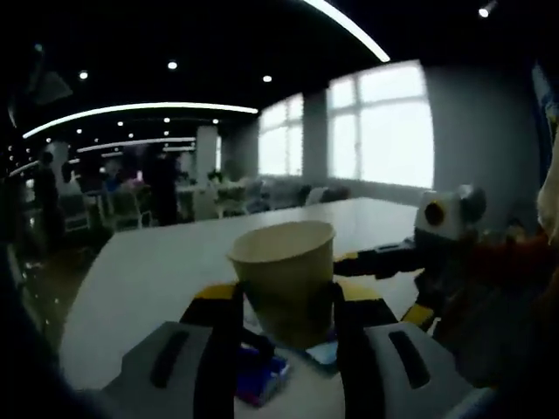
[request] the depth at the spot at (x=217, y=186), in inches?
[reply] 127 in or so.
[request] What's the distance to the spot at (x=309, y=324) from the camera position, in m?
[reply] It's about 0.10 m away.
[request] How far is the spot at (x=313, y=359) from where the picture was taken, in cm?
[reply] Looks like 23 cm.
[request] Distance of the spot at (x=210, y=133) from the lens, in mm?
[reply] It's 5256 mm away.
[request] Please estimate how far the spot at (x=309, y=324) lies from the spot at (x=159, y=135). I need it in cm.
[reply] Looks like 667 cm.
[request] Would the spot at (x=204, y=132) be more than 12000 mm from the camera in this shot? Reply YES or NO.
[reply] NO.
